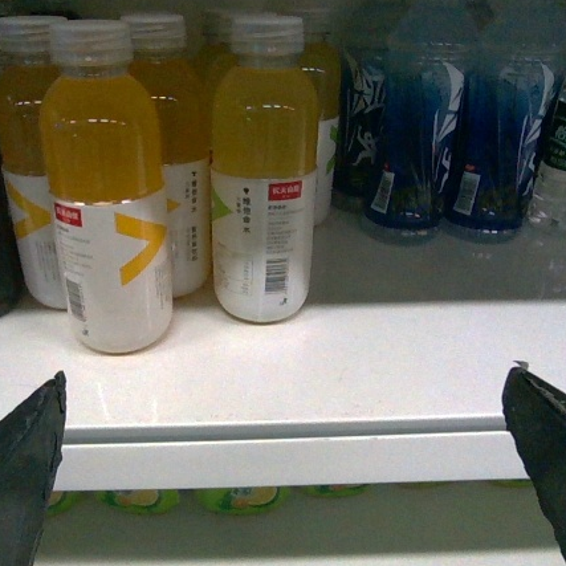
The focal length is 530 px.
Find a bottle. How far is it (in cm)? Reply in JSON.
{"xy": [101, 131], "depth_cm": 26.8}
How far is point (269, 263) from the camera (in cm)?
33.4
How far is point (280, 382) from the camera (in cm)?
30.8
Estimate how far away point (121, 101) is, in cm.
26.7
